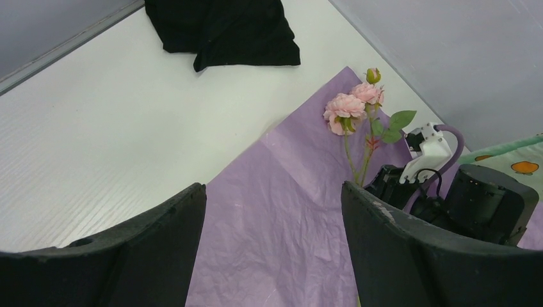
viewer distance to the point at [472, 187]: 28.0 cm.
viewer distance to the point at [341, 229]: 46.7 cm.
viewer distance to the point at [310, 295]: 41.0 cm.
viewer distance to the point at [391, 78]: 65.6 cm.
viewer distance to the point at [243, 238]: 38.9 cm.
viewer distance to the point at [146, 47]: 40.4 cm.
